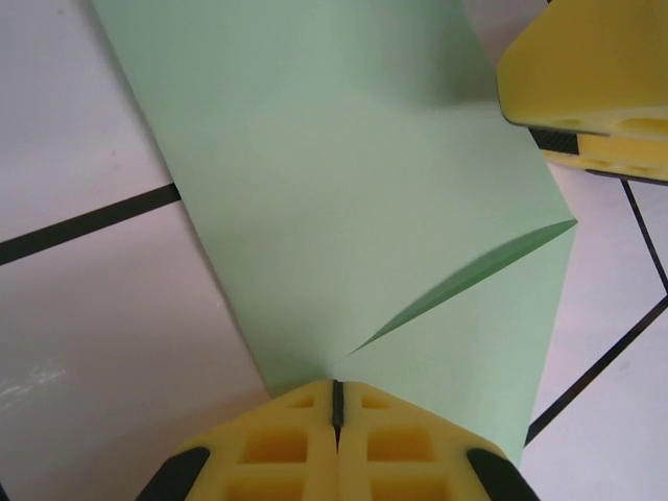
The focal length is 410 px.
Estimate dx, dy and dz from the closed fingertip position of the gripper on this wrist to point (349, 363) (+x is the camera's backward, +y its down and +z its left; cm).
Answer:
(-0.6, -0.7, -0.3)

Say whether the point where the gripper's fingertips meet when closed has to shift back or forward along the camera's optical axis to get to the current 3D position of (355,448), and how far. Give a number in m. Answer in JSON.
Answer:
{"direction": "back", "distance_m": 0.030}

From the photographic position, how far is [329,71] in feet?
0.352

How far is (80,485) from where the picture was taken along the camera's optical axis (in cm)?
7.5

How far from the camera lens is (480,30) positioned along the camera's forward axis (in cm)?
13.2

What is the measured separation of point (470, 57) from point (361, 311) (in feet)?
0.287

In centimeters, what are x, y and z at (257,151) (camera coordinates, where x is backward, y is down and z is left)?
(-9.7, -2.4, 1.8)

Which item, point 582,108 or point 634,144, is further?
point 634,144

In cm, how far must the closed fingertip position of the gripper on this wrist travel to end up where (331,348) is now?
1.3

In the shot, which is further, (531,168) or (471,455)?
(531,168)

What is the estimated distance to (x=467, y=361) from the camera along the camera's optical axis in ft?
0.374

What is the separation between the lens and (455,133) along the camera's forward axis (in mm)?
122

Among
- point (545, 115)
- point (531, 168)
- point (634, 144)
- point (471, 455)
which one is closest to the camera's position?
point (471, 455)

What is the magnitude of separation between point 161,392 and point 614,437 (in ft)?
0.463

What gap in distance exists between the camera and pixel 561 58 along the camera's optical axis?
0.078 metres

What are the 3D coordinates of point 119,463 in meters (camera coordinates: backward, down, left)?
(-0.078, 0.040, 0.041)

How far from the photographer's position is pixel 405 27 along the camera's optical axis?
119mm

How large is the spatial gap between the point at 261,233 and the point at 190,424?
0.141 feet

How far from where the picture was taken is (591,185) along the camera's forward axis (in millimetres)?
146

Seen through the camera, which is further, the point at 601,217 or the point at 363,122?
the point at 601,217

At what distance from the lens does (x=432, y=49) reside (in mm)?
122

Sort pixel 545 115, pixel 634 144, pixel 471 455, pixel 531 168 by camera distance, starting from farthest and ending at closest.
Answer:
pixel 531 168 → pixel 634 144 → pixel 545 115 → pixel 471 455

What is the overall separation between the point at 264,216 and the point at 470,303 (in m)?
0.063

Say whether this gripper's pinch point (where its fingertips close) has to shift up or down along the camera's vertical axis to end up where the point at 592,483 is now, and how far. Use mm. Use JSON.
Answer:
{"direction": "down", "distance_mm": 38}

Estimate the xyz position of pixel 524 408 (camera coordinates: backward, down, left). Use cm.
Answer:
(-12.0, 4.6, -5.7)

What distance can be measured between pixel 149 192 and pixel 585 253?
5.36 inches

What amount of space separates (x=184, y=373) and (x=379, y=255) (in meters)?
0.054
